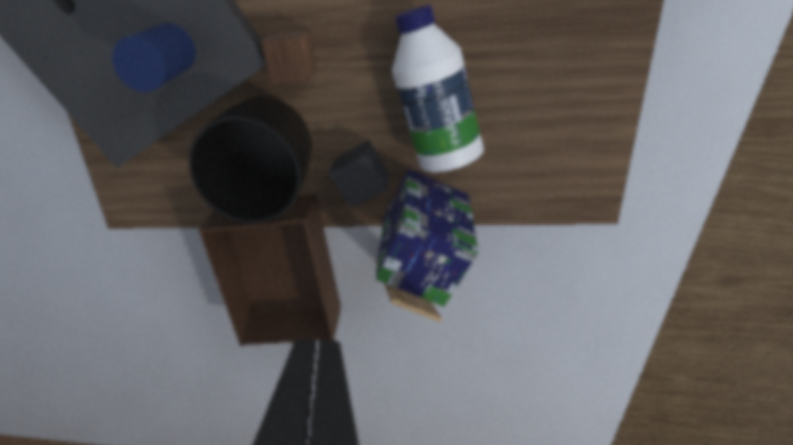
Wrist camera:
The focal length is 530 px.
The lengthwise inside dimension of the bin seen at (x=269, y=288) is 142 millimetres.
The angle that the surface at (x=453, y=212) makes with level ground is 90 degrees.
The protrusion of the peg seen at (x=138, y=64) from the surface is 63 millimetres.
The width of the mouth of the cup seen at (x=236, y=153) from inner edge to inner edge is 93 millimetres.
